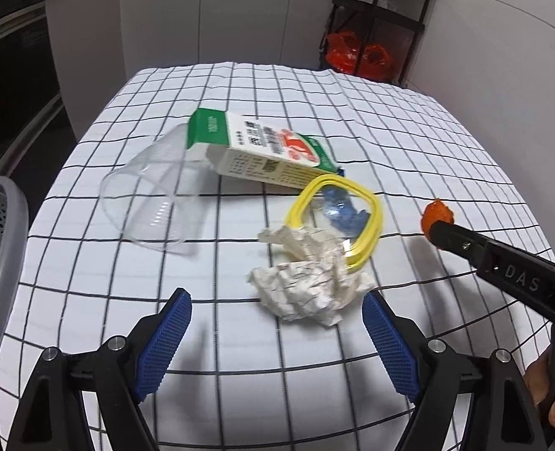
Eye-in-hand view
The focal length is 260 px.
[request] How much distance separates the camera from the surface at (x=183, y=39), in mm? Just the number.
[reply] 806
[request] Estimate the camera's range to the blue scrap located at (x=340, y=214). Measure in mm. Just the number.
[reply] 197
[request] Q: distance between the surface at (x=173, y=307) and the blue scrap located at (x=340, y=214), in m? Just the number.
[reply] 0.144
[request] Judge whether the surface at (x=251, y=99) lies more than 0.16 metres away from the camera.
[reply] yes
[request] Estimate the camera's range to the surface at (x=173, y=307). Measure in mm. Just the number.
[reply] 93
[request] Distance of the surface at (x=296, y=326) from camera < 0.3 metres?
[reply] yes
